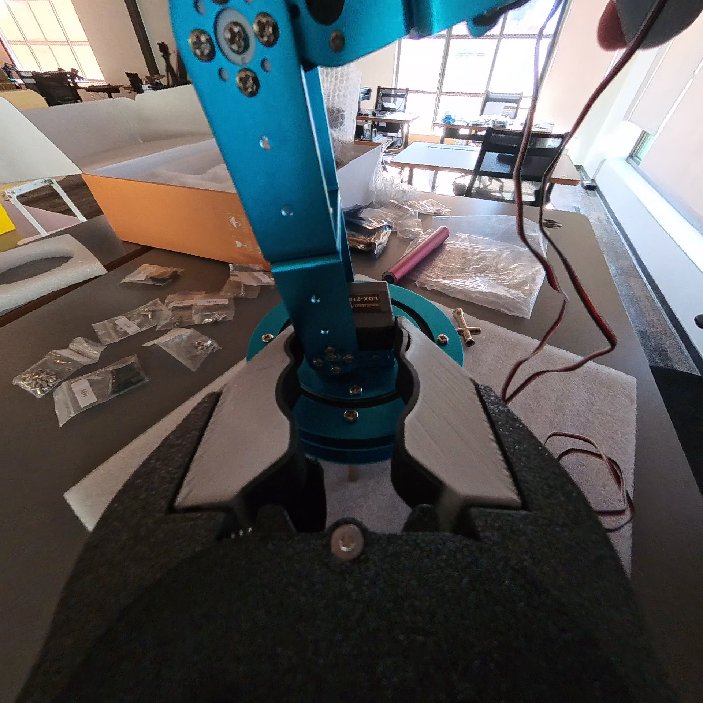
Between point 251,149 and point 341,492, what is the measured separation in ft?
0.57

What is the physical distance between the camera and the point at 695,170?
7.563 ft

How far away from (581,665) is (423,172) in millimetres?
4599

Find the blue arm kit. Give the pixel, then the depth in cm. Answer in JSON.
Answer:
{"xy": [266, 159], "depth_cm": 7.4}

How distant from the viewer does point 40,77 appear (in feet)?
15.06

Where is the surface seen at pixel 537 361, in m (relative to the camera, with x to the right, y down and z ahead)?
(0.164, 0.009, 0.260)

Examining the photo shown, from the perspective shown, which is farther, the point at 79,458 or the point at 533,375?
the point at 533,375

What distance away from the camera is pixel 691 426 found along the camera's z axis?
93.7 centimetres

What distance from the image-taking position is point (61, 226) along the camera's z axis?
1.07m

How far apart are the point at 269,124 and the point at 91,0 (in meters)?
8.81

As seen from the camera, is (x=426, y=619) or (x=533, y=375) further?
(x=533, y=375)

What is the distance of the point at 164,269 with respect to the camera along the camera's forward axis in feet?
1.19

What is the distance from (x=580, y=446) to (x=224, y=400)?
0.23 meters

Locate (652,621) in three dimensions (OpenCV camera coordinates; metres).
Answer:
(0.144, 0.129, 0.141)

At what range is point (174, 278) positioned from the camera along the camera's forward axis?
353mm

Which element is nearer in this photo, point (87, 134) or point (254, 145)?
point (254, 145)

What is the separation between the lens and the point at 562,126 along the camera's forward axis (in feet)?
15.07

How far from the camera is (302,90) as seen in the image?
0.216ft
